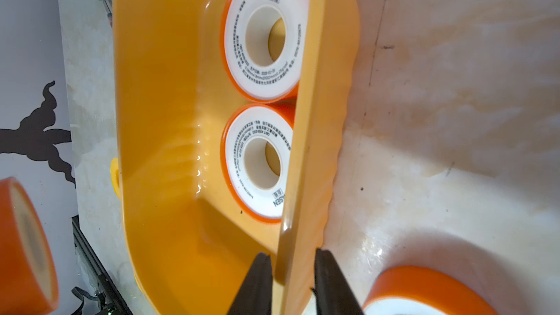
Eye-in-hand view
How far is the orange-and-white roll seen at (259, 129) beyond where the jaws currently end, along the gripper axis?
Answer:
73 millimetres
The gripper needs to line up with the orange-and-white roll seen at (259, 129); what side-to-side move does that take?
Answer:
left by 23 millimetres
Which one, up or down in the camera frame, makes the tool point straight at the orange-and-white roll seen at (259, 129)?
Answer:
up
